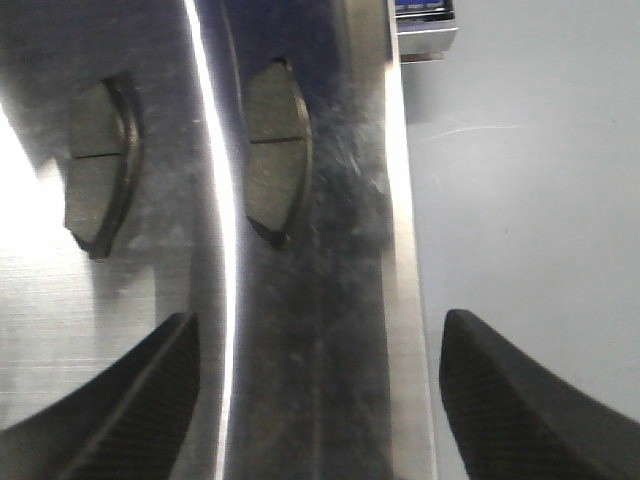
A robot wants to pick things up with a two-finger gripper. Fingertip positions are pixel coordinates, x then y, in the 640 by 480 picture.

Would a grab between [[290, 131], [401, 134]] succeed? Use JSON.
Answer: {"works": false, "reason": "finger_hits_object"}

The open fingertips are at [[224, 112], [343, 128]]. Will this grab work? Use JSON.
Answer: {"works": true}

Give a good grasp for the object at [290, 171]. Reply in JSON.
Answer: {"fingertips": [[230, 152], [336, 157]]}

